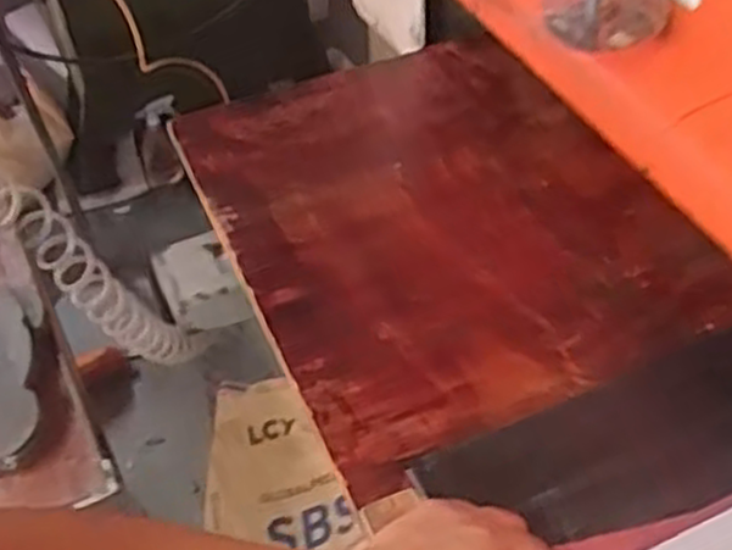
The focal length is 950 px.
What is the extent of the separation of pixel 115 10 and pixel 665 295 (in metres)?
1.42

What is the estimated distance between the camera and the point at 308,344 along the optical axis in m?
0.62

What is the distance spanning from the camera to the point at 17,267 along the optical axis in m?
1.05

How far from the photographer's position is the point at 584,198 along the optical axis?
71.0 cm

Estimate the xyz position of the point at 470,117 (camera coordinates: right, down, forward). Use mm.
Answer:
(87, -130, 786)

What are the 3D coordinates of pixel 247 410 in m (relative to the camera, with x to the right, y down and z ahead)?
(-0.203, 0.233, 1.634)

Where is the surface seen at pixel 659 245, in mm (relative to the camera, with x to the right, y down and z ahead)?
(206, -21, 666)

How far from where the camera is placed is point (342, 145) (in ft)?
2.57

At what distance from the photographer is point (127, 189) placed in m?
2.20

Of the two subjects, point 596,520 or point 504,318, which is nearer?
point 596,520

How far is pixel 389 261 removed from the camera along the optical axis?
0.68m

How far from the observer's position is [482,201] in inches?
28.07

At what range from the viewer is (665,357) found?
60.7 centimetres

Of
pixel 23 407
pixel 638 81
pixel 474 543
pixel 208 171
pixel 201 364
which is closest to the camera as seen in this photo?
pixel 474 543

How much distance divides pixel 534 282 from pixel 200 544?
0.32 meters

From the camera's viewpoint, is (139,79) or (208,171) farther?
(139,79)

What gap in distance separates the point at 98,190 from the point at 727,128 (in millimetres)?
1844

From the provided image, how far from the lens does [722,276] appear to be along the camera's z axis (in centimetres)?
64.5

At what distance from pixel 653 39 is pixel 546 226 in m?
0.16

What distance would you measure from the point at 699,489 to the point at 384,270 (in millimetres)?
257

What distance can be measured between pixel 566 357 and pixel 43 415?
0.49m

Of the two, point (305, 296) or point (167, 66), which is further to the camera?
point (167, 66)

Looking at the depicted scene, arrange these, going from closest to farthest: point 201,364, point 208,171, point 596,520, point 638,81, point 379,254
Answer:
point 596,520
point 638,81
point 379,254
point 208,171
point 201,364
